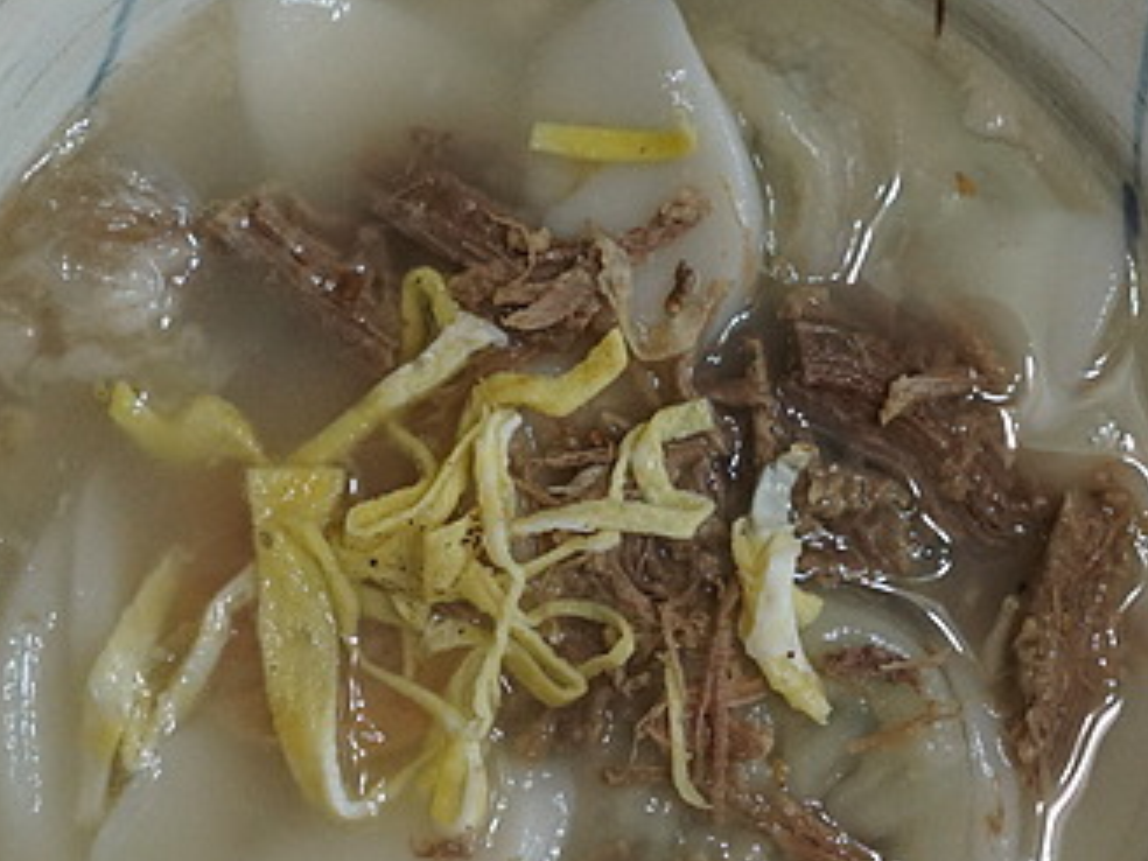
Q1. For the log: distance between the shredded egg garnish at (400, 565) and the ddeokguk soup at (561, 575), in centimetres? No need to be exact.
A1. roughly 2 cm

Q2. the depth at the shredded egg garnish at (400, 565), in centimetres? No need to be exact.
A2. roughly 31 cm

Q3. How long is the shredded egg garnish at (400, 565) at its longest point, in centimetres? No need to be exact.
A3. roughly 8 cm

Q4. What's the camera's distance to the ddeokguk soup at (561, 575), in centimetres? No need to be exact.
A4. roughly 31 cm

